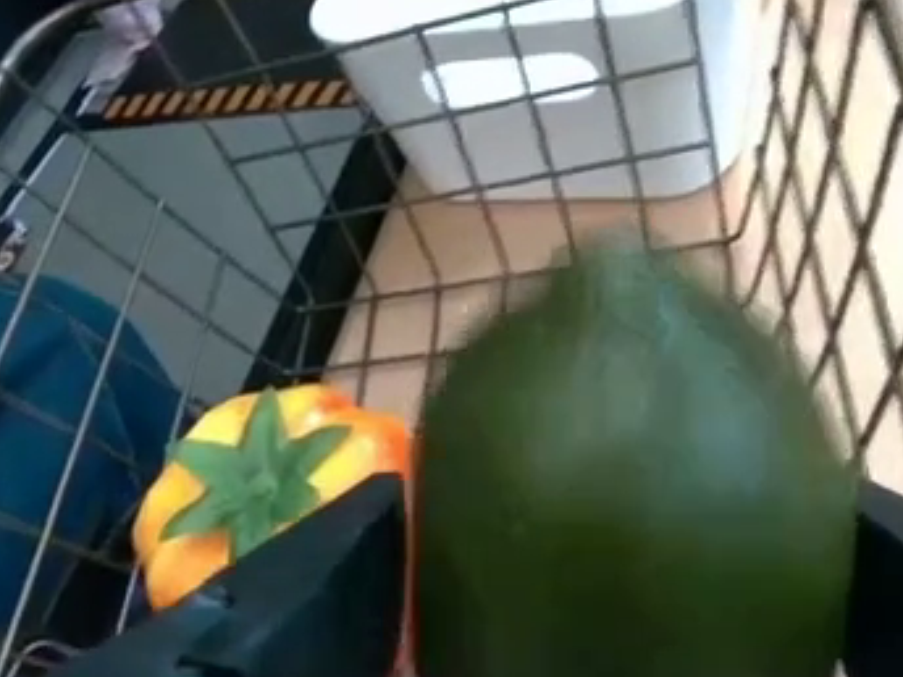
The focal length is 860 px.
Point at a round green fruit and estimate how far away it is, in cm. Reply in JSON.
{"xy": [628, 536], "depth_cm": 7.7}
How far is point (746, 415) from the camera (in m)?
0.080
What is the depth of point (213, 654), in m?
0.062
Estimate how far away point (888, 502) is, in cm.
9.2
